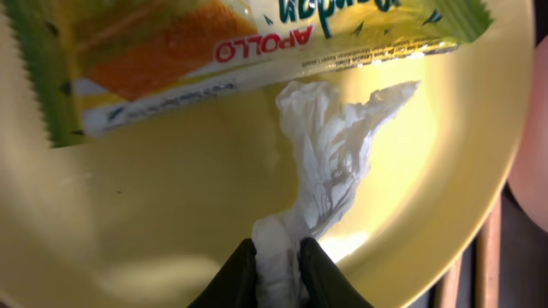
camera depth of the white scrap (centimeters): 9.0
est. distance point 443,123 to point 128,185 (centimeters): 11.7
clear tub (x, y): No clear tub visible
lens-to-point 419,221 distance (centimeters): 10.2
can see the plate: Yes
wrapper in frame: Yes
